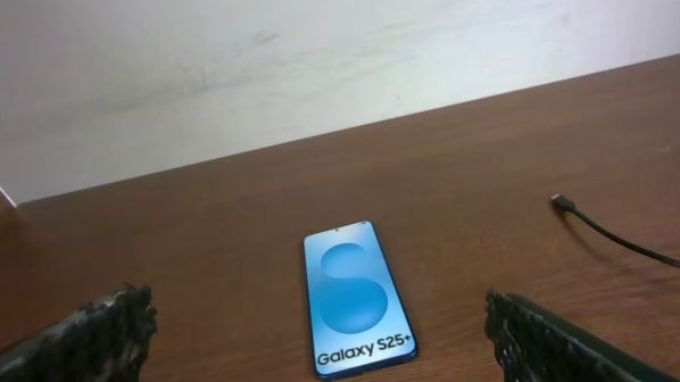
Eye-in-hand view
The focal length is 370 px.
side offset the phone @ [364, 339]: Right by 2.8 cm
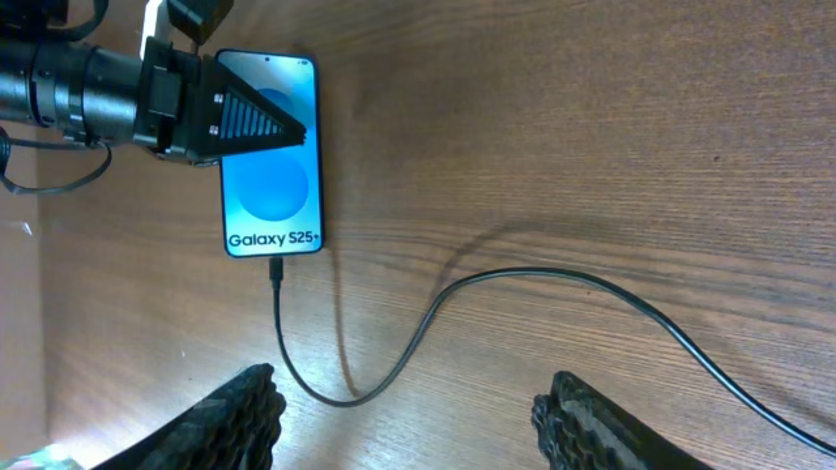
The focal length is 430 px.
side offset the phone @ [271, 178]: Left by 11.5 cm
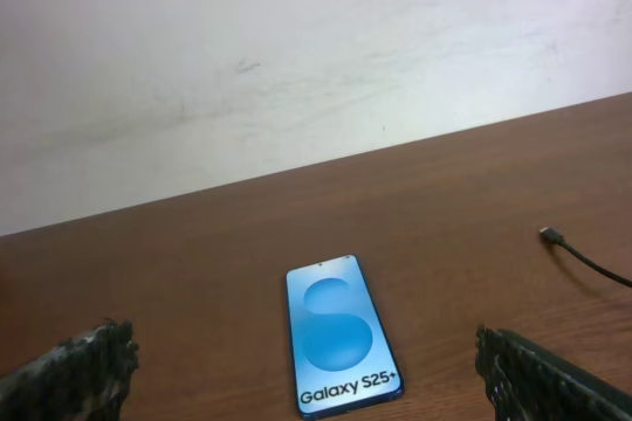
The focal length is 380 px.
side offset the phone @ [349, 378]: Right by 2.6 cm
